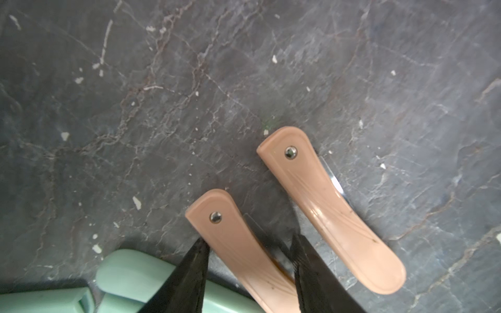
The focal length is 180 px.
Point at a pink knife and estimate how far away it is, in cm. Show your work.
Pixel: (233, 244)
Edges: (229, 269), (261, 246)
Apparent span = sqrt((261 - 229)^2 + (269 - 246)^2) = 39 px
Physical span ≈ 1.8 cm
Depth = focal length * physical span / apparent span = 180 * 1.8 / 39 = 8.3 cm
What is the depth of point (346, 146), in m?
0.08
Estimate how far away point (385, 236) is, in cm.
9.2
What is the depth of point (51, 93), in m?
0.08
